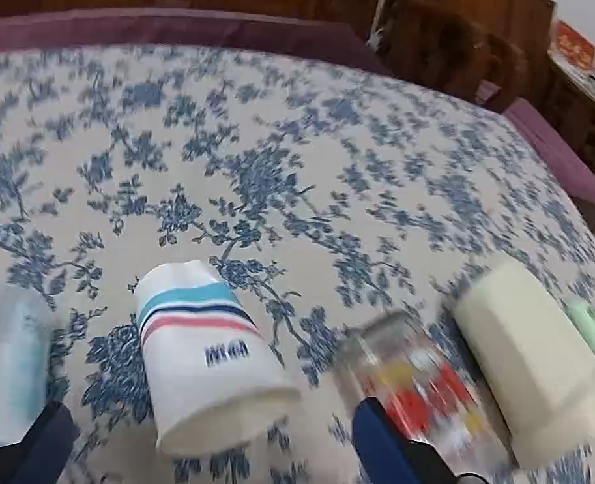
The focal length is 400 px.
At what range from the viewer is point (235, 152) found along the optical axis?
0.36 metres

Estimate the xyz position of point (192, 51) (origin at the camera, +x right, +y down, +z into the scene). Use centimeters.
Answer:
(-13.2, -26.9, 50.1)

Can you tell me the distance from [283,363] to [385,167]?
25.9cm

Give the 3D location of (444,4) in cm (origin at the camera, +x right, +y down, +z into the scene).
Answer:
(55.0, -82.5, 115.4)

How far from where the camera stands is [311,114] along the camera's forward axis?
0.45 m

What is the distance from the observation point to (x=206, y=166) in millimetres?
340

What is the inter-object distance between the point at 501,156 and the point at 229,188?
46.2 centimetres

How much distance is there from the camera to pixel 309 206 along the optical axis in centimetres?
33.9

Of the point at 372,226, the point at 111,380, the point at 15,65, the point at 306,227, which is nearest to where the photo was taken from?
the point at 111,380

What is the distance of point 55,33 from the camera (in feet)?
2.45

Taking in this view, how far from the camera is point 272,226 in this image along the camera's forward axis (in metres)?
0.31

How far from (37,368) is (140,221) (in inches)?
5.60

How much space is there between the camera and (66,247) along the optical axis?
244 mm

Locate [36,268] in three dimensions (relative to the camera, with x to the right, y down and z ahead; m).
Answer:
(-0.172, 0.014, 0.226)

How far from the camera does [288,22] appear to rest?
3.420 ft

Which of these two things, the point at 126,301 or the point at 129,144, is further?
the point at 129,144

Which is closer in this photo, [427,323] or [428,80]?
[427,323]

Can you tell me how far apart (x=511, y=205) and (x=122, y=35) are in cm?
85.0

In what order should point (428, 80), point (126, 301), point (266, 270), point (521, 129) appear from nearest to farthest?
point (126, 301), point (266, 270), point (428, 80), point (521, 129)

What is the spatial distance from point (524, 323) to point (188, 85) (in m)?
0.41

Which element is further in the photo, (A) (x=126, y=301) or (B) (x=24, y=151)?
(B) (x=24, y=151)

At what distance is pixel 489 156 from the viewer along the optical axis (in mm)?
545

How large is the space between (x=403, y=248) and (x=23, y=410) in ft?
0.99
